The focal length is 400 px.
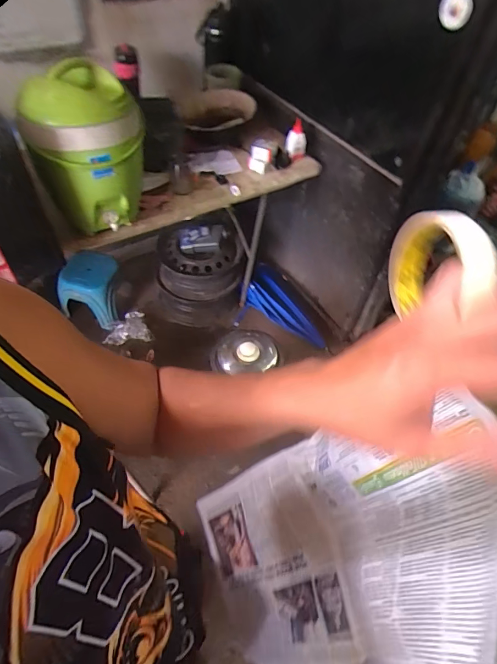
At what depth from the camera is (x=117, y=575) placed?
12.31 inches

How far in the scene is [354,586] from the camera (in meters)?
0.476

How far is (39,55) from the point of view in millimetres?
1388

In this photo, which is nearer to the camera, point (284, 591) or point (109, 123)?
point (284, 591)

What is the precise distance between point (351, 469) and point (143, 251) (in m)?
1.982

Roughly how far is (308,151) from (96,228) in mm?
888

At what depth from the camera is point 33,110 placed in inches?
40.53

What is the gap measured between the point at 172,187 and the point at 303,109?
2.352ft

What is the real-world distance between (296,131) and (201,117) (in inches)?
17.18

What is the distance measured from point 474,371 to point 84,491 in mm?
250

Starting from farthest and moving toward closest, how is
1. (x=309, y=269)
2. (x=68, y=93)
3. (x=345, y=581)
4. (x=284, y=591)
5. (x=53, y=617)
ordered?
1. (x=309, y=269)
2. (x=68, y=93)
3. (x=284, y=591)
4. (x=345, y=581)
5. (x=53, y=617)

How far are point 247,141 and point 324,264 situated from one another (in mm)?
712

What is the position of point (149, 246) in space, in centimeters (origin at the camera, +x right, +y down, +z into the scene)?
(-55.0, -47.4, 220.0)

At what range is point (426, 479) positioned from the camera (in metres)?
0.400

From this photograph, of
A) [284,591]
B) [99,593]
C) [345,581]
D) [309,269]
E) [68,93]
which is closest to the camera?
[99,593]

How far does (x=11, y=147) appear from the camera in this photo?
2.754ft

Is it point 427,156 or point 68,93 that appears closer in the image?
point 68,93

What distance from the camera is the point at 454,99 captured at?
42.73 inches

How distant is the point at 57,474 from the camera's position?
0.787 feet

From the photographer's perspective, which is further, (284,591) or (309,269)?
(309,269)

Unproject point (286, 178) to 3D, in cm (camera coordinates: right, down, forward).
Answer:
(14.0, -57.2, 148.0)

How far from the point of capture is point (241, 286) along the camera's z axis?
2023mm

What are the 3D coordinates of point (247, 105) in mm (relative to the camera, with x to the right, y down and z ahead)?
(-3, -930, 1637)
